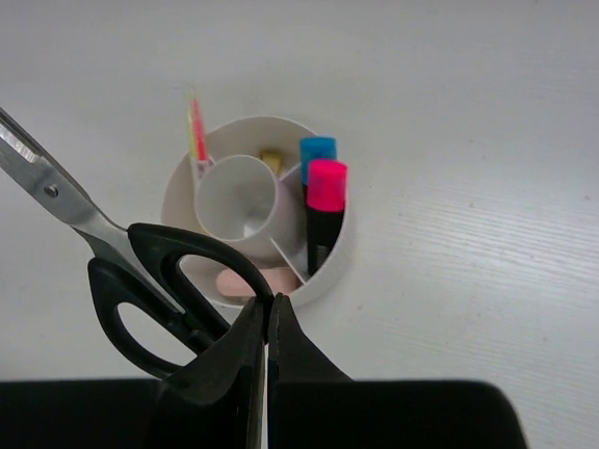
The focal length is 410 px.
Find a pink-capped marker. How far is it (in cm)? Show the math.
Position in the image: (327, 191)
Endpoints: (307, 216), (342, 218)
Span in the image = √((342 - 307)² + (218 - 216)²) = 35 px
Physical span ≈ 2.5 cm
Depth = focal length · physical span / span in the image = 410 · 2.5 / 35 = 29.3 cm
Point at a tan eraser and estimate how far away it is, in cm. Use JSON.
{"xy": [282, 281], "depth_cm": 32.1}
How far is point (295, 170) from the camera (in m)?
0.297
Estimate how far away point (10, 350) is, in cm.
45.3
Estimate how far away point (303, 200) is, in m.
0.311
